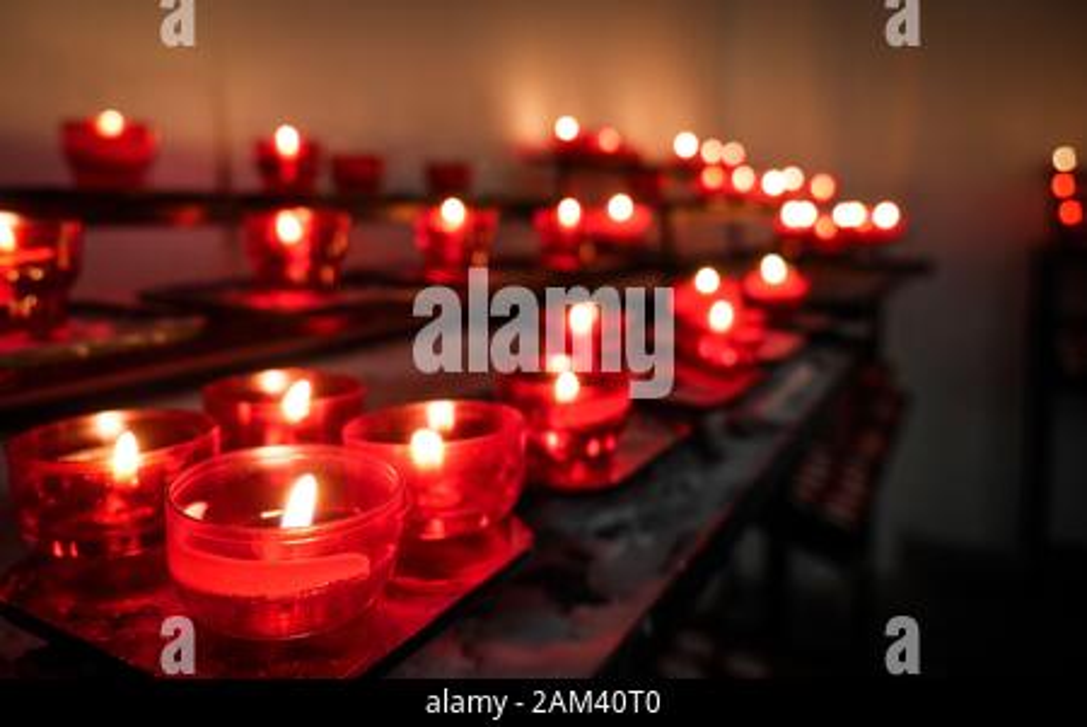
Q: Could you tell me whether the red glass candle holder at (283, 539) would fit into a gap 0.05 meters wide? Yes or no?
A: no
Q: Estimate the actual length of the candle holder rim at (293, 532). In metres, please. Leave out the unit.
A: 0.064
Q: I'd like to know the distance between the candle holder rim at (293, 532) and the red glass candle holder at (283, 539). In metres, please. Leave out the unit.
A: 0.003
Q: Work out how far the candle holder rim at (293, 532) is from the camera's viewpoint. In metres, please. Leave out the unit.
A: 0.299
